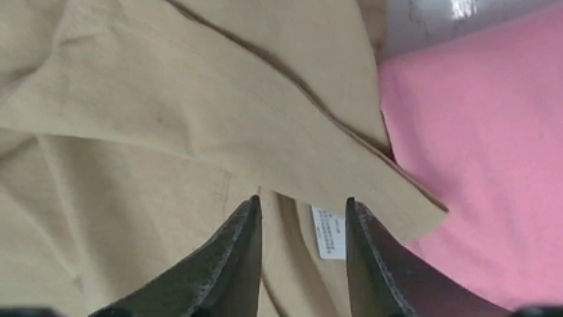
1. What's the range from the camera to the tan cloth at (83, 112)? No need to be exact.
24 cm.
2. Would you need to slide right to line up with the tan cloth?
Nope.
